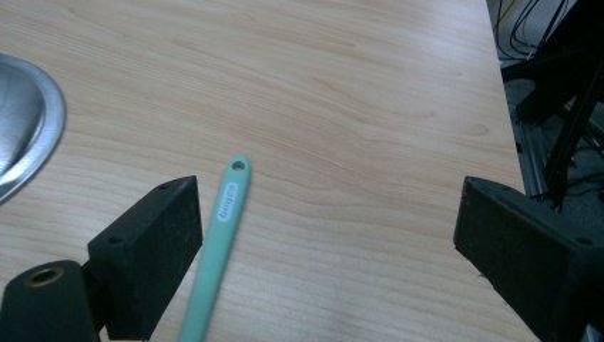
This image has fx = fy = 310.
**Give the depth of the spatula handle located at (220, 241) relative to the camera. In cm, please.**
approximately 15.6 centimeters

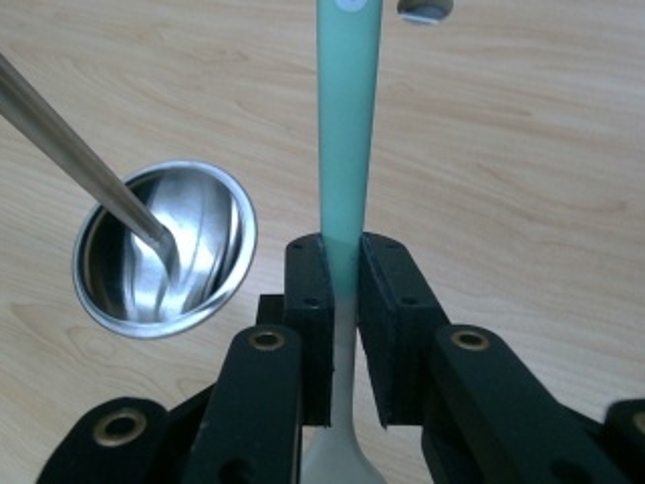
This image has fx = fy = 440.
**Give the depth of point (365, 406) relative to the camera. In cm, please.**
approximately 26.5 centimeters

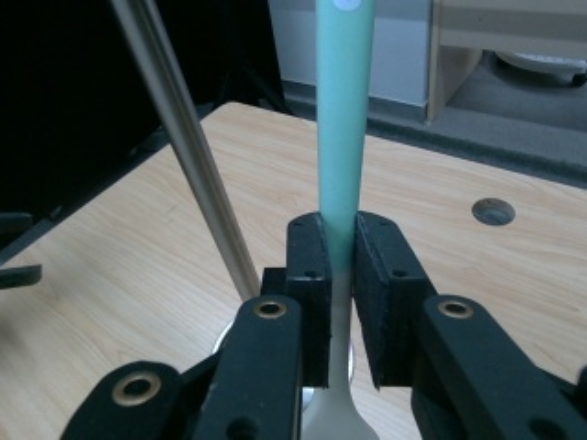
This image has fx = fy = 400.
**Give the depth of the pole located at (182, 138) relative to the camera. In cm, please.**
approximately 20.7 centimeters

